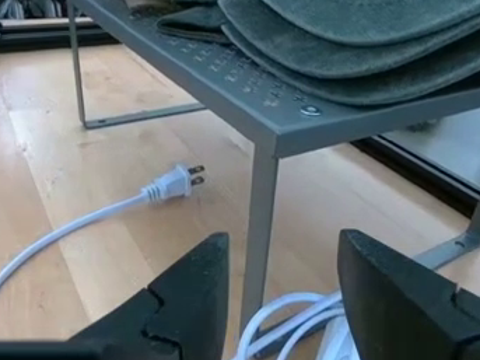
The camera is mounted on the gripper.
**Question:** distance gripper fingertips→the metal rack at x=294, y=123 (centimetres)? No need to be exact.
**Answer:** 8

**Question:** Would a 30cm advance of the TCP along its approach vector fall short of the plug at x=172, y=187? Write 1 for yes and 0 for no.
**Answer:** 0

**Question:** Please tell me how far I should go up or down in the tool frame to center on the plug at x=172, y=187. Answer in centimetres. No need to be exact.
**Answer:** down 8

